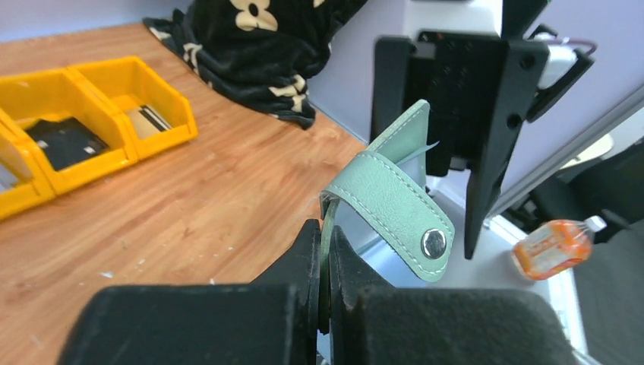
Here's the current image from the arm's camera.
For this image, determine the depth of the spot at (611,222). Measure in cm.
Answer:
190.7 cm.
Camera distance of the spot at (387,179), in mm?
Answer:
120 mm.
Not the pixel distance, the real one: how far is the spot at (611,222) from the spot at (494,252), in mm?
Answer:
1656 mm.
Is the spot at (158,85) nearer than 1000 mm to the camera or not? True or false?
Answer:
True.
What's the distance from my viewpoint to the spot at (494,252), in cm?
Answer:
82.5 cm.
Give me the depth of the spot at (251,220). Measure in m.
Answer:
0.574 m.
